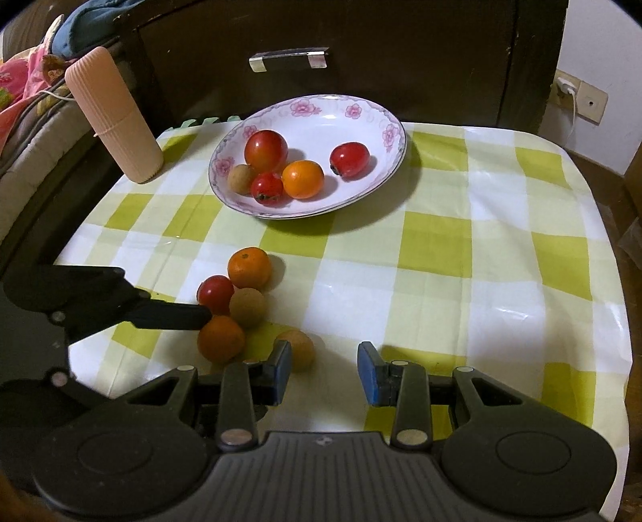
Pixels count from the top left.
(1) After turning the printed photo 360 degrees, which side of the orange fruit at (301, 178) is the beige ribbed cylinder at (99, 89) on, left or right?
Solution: left
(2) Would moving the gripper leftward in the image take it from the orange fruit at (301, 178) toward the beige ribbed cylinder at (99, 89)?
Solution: yes
